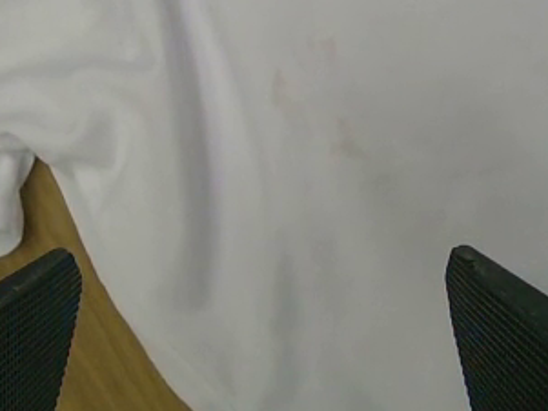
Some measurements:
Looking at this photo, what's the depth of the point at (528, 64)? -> Relative to the camera, the point at (528, 64) sits at a depth of 25.2 cm.
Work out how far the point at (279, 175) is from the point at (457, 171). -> Between the point at (279, 175) and the point at (457, 171), the distance is 7.2 cm.
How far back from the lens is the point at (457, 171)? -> The point at (457, 171) is at a depth of 26.1 cm.
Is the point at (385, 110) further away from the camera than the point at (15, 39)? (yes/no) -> no
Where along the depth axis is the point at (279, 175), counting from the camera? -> The point at (279, 175) has a depth from the camera of 29.2 cm.
